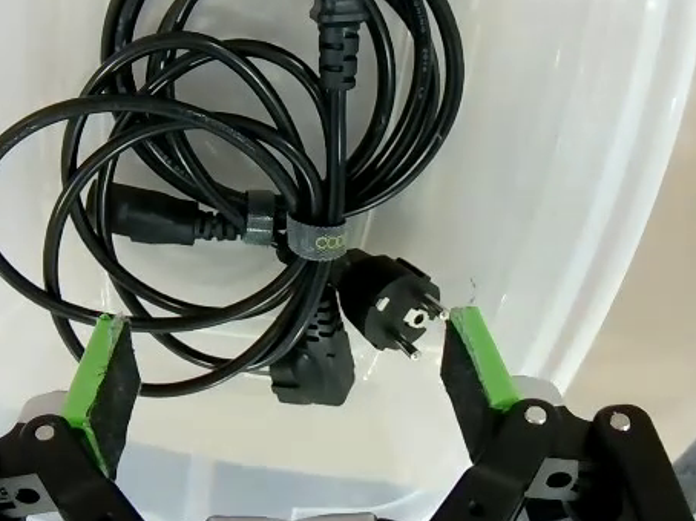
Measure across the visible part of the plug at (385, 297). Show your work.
Real span ≈ 3.4 cm
Endpoints: (362, 333), (408, 262)
Apparent span = √((408 − 362)² + (333 − 262)²) = 85 px
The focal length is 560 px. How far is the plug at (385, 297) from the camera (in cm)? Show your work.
Depth = focal length × real span / apparent span = 560 × 3.4 / 85 = 22.4 cm
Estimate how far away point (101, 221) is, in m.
0.207
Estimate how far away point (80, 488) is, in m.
0.079
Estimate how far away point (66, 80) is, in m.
0.213
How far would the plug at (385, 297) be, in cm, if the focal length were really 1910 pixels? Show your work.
Depth = focal length × real span / apparent span = 1910 × 3.4 / 85 = 76.4 cm
